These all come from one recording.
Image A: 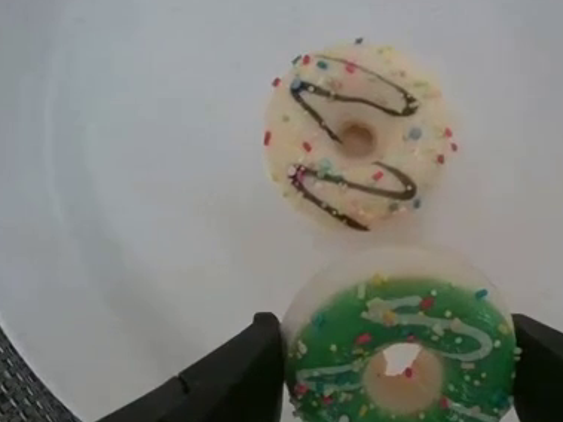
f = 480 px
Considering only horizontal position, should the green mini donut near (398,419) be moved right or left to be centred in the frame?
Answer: left
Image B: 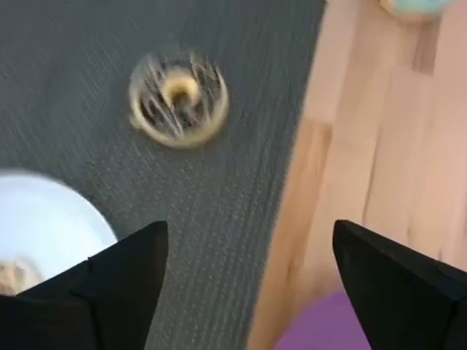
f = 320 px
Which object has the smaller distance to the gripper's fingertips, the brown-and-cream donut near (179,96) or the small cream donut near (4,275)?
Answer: brown-and-cream donut
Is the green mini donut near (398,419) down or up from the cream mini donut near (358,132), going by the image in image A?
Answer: down
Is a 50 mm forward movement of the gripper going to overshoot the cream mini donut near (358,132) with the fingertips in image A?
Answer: Yes.
